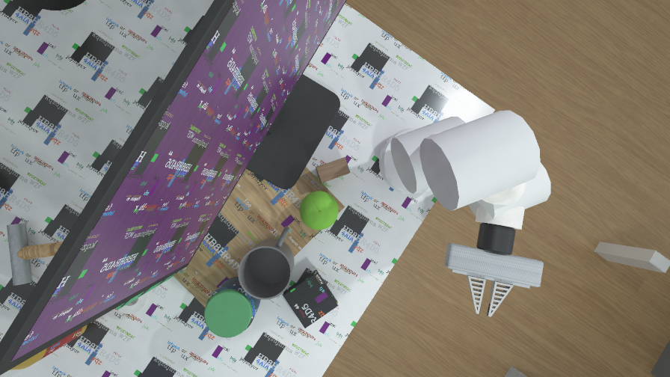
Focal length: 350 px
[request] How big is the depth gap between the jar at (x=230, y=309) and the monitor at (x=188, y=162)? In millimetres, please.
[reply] 262 millimetres
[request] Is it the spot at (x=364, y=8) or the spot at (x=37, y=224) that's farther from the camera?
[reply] the spot at (x=364, y=8)
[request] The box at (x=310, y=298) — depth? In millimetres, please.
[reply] 677 millimetres
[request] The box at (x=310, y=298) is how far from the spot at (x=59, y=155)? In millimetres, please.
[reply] 553 millimetres
